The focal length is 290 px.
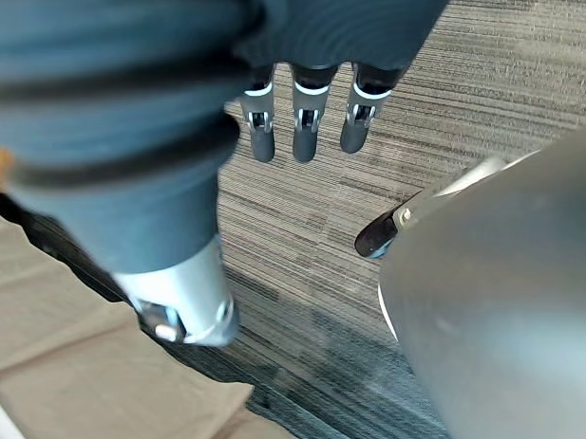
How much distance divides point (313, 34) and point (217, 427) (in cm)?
47.6

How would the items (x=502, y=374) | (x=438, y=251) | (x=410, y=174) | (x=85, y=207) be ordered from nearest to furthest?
(x=85, y=207) → (x=502, y=374) → (x=438, y=251) → (x=410, y=174)

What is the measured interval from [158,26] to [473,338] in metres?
0.13

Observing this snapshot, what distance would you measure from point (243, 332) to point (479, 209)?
2.233ft

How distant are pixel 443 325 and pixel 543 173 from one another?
7.0 centimetres

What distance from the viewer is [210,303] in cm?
12.5

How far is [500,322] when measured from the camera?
0.10 m

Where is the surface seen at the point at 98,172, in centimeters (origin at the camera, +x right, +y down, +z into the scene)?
(-4.8, -1.2, 7.0)

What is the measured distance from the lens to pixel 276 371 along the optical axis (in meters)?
0.67

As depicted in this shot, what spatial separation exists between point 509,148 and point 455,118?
3.93 inches

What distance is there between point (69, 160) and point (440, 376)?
0.15m

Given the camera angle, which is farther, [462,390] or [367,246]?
[367,246]

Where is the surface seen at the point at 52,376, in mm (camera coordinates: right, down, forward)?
(-367, 241, 419)

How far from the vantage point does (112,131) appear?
0.202 feet

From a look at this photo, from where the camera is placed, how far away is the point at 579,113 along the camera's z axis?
1.463 ft

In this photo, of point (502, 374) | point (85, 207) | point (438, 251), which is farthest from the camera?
point (438, 251)

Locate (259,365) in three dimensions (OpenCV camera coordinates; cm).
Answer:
(-8.1, 35.5, 68.5)

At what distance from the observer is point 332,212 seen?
617 mm

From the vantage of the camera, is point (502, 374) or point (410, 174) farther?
point (410, 174)

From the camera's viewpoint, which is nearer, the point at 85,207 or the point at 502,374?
the point at 85,207

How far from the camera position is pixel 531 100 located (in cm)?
47.2

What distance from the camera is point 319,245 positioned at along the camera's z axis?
630 millimetres

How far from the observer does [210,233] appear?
0.347ft
